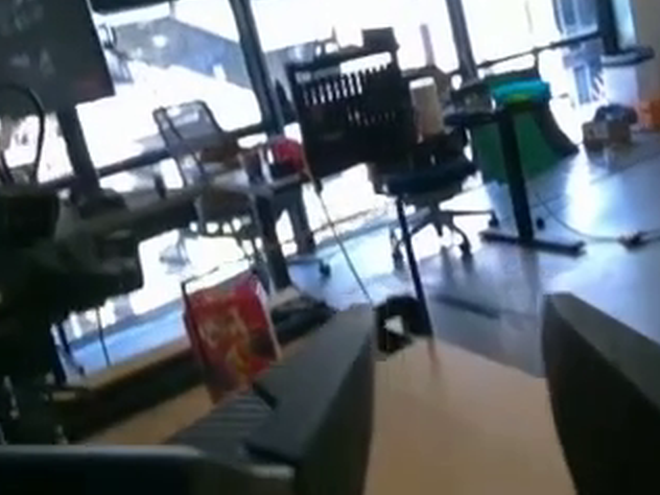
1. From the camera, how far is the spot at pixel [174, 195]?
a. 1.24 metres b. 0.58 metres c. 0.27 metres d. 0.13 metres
a. 1.24 metres
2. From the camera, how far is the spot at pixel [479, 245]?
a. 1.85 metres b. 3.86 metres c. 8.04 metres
b. 3.86 metres
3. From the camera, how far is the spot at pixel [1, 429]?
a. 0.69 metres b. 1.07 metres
a. 0.69 metres
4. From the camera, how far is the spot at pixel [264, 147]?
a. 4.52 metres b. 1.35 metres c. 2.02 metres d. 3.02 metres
d. 3.02 metres
